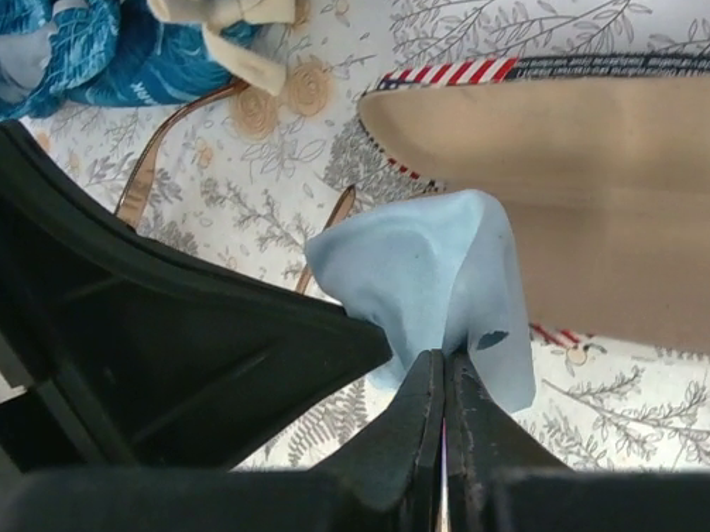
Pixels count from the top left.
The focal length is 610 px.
The z-distance from the camera to pixel (266, 222) is 35 cm.
Relative to the camera, pixel (343, 459) sits at a depth of 8 cm.
The camera is separated from pixel (514, 223) by 24 cm.
Pixel (343, 459) and pixel (266, 222) are 28 cm apart.
distance from pixel (462, 415) to pixel (208, 407) is roughly 10 cm
The segment joining pixel (422, 229) and pixel (134, 120) has a length of 31 cm.
The camera is separated from pixel (208, 407) by 18 cm.
From where the picture was taken, pixel (462, 415) is about 10 cm away.
